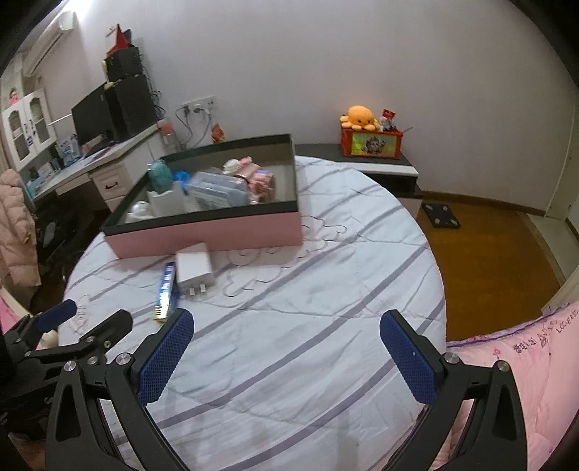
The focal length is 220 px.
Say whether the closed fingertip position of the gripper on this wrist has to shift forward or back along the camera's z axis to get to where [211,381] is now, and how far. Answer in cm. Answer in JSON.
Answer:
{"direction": "forward", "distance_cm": 2.5}

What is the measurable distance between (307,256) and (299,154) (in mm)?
1041

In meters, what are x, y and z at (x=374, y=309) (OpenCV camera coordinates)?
(0.081, 0.056, 0.188)

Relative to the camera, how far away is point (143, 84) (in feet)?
2.78

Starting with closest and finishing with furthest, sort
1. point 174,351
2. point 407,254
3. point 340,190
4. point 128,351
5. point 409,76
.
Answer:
1. point 174,351
2. point 128,351
3. point 407,254
4. point 340,190
5. point 409,76

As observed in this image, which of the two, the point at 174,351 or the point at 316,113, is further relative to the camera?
the point at 316,113

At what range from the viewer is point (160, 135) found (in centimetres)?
109.2

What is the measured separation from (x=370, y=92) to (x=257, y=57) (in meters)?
0.67

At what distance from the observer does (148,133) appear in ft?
3.24

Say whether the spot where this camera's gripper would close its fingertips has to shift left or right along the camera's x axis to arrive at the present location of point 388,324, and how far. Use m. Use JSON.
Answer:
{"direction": "right", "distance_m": 0.050}

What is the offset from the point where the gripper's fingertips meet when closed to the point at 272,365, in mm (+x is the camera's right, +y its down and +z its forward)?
(-11, 58, 34)

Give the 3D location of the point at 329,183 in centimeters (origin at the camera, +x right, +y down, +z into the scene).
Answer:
(6.9, -10.2, 33.5)

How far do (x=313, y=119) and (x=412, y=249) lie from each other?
1.19 m

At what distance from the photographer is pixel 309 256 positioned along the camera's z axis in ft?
0.79

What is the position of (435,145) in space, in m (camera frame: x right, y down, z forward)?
(1.012, -0.693, 1.134)

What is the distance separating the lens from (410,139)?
114.6cm

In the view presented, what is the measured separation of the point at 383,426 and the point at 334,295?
12.7 centimetres

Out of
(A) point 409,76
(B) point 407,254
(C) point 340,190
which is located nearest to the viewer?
(B) point 407,254

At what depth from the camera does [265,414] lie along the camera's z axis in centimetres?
13.3

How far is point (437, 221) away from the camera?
124.3 centimetres

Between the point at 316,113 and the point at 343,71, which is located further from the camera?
the point at 316,113

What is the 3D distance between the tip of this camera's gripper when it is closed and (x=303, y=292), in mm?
83

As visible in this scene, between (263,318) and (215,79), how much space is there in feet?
4.45

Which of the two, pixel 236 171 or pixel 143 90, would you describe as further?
pixel 143 90

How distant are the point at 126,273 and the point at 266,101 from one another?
3.992ft

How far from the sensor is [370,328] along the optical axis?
176 mm

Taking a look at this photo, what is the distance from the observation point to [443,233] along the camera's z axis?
1186 mm
